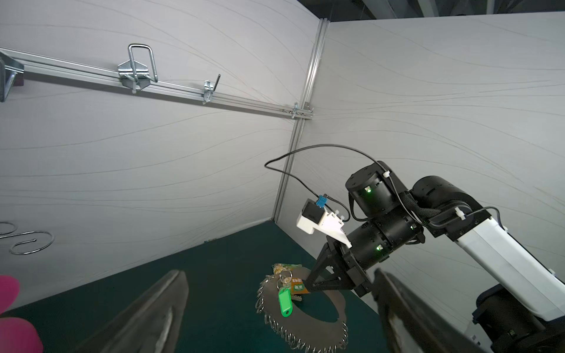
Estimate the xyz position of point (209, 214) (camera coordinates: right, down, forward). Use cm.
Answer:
(-29.0, 17.1, 82.4)

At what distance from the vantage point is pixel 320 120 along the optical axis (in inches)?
36.24

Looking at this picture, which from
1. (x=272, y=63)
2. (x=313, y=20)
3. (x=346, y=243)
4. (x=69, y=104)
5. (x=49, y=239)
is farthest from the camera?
(x=313, y=20)

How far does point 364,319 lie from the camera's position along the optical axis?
27.27 inches

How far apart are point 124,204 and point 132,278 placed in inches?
9.05

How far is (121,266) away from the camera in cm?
64.5

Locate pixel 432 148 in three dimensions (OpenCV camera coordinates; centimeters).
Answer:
(48.5, -6.5, 62.8)

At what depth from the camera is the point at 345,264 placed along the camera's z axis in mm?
306

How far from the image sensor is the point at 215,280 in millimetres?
692

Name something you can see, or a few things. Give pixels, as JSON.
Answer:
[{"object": "plate", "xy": [306, 323]}, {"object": "bright green key", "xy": [286, 303]}]

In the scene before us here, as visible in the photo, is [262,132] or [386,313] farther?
[262,132]

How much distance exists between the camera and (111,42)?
1.448ft

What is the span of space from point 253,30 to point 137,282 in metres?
0.85

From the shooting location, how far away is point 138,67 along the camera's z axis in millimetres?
443

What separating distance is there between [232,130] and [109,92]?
1.177 feet

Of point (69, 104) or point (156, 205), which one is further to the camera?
point (156, 205)

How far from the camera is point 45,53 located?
1.265ft

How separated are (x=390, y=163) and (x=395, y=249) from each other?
50.0 centimetres
